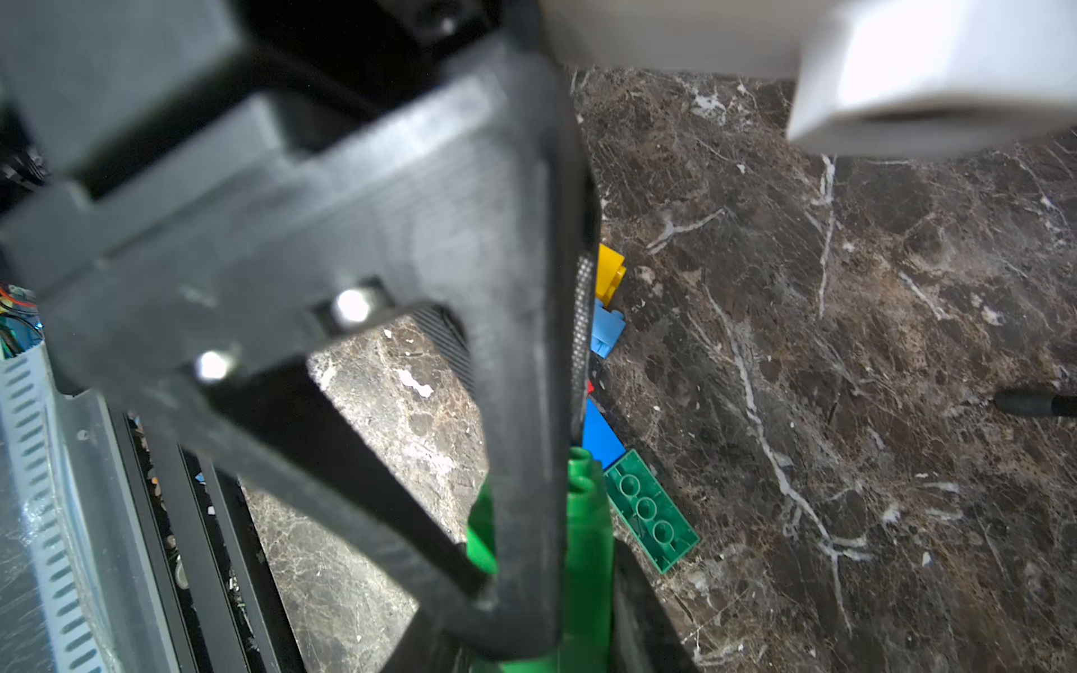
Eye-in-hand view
Before the grasp: does the long dark green plastic brick near (x=659, y=526) fit within a 10 millimeters grip aperture? (Y/N)
Answer: N
What depth would a depth sensor at the camera report for the long dark green plastic brick near (x=659, y=526)?
Answer: 242 millimeters
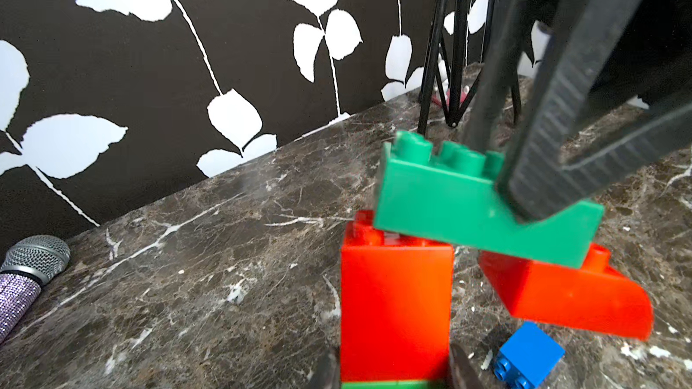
What depth would a depth sensor at the camera report for the green brick near (x=438, y=201)?
Answer: 78 millimeters
